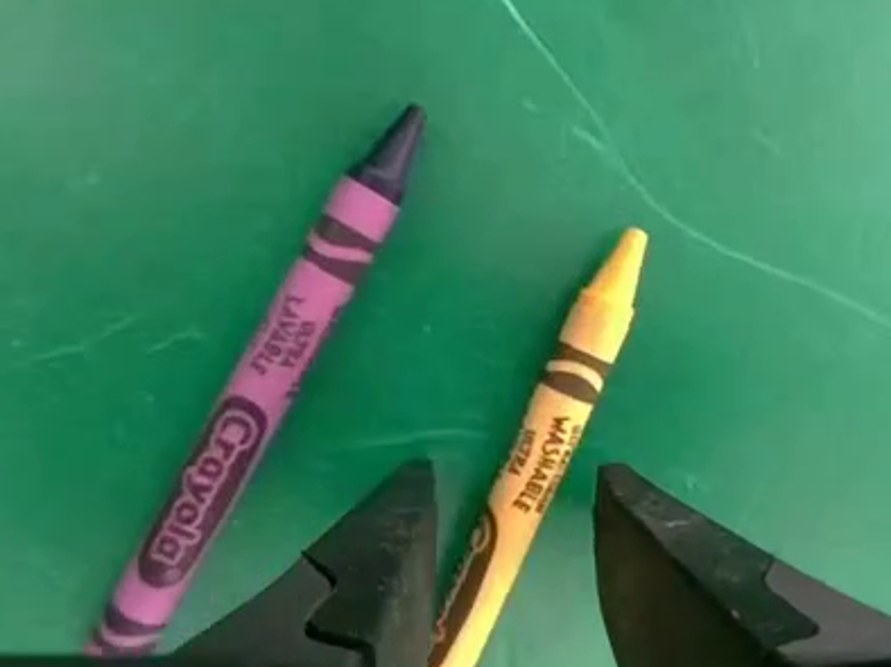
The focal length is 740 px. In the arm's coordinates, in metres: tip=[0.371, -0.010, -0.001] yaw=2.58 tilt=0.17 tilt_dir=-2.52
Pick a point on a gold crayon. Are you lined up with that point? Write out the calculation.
Gold crayon: at (530, 466)
Spot straight below the gripper: (531, 504)
Gap right in the picture ≈ -0.001 m
Gap up in the picture ≈ 0.007 m
Picture right, in the arm's axes = (cos(yaw), sin(yaw)) = (cos(2.58), sin(2.58)) = (-0.846, 0.533)
Picture up, in the arm's axes = (-sin(yaw), cos(yaw)) = (-0.533, -0.846)
Move = gap right × picture right + gap up × picture up = -0.001 × (-0.846, 0.533) + 0.007 × (-0.533, -0.846) = (-0.003, -0.006) m
New position = tip + move = (0.371, -0.010) + (-0.003, -0.006) = (0.368, -0.016) m
Distance to move = √((-0.003)² + (-0.006)²) = 0.007 m
Lined up (within 0.02 m)? 0.007 < 0.02, so yes
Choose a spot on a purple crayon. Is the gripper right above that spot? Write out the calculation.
Purple crayon: at (258, 419)
Spot straight below the gripper: (531, 504)
Gap right in the picture ≈ -0.038 m
Gap up in the picture ≈ 0.015 m
Picture right, in the arm's axes = (cos(yaw), sin(yaw)) = (cos(2.58), sin(2.58)) = (-0.846, 0.533)
Picture up, in the arm's axes = (-sin(yaw), cos(yaw)) = (-0.533, -0.846)
Move = gap right × picture right + gap up × picture up = -0.038 × (-0.846, 0.533) + 0.015 × (-0.533, -0.846) = (0.024, -0.033) m
New position = tip + move = (0.371, -0.010) + (0.024, -0.033) = (0.395, -0.043) m
Distance to move = √(0.024² + (-0.033)²) = 0.041 m
Lined up (within 0.02 m)? 0.041 ≥ 0.02, so no
